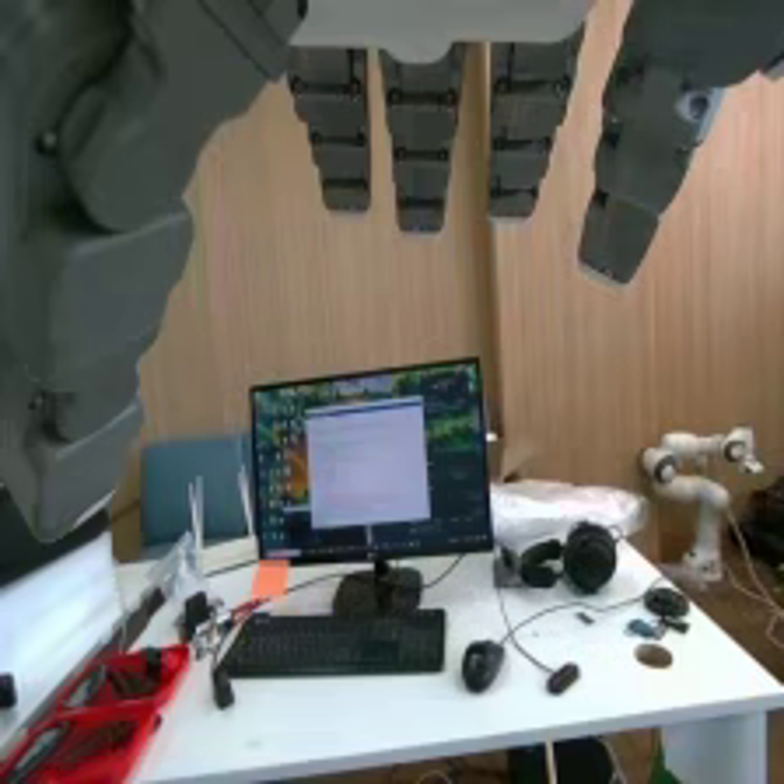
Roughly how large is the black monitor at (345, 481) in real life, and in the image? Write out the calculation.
Real span ≈ 52.9 cm
Opposite edges: (257, 487), (484, 472)
Span in the image = √((484 - 257)² + (487 - 472)²) = 227 px
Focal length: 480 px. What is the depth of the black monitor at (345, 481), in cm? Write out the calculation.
Distance from the camera = focal length × real span / span in the image = 480 × 52.9 / 227 = 111.9 cm
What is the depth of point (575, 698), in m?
0.77
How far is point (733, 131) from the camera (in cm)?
270.1
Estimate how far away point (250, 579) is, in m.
1.29
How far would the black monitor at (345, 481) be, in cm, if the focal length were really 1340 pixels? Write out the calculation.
Distance from the camera = focal length × real span / span in the image = 1340 × 52.9 / 227 = 312.3 cm
